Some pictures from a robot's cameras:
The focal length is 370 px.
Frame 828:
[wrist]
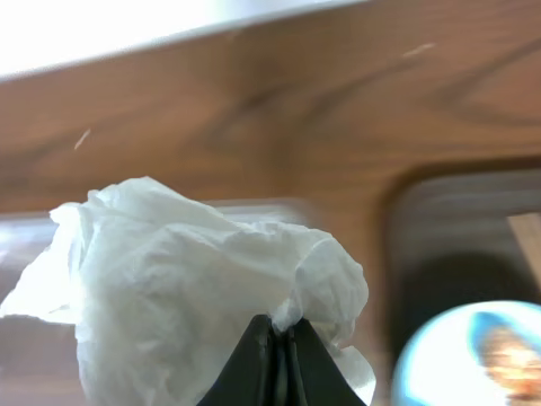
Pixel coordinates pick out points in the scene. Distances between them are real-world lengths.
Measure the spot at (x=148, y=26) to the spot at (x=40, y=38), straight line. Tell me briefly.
Best guess: 0.091 m.
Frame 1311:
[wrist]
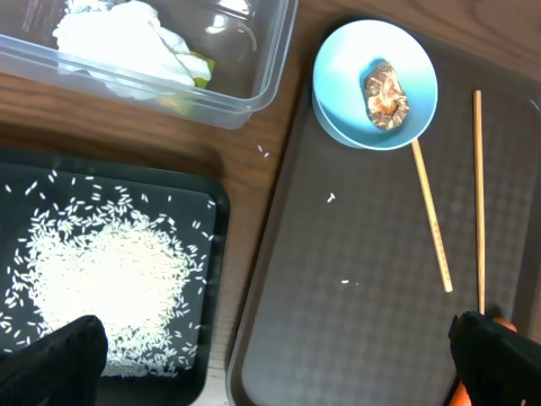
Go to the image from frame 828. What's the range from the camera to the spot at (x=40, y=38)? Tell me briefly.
It's about 0.315 m away.
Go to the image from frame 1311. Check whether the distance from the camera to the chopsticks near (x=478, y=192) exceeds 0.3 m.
Yes.
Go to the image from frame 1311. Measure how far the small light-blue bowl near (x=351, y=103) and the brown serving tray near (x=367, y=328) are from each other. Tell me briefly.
That's roughly 0.224 m.
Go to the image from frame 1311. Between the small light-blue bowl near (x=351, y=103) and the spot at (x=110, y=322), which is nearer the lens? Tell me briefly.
It's the spot at (x=110, y=322).
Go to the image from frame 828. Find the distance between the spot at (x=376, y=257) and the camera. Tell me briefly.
Somewhere near 0.282 m.
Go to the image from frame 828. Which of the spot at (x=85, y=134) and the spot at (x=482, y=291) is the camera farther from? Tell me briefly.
The spot at (x=85, y=134) lies farther out.
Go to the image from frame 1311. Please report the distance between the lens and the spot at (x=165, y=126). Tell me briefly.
It's about 0.338 m away.
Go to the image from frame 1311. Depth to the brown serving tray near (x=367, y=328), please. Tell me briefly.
Roughly 0.355 m from the viewpoint.
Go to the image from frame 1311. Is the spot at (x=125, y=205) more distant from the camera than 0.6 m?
No.
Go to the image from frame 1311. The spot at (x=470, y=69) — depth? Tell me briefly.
I'd say 0.397 m.
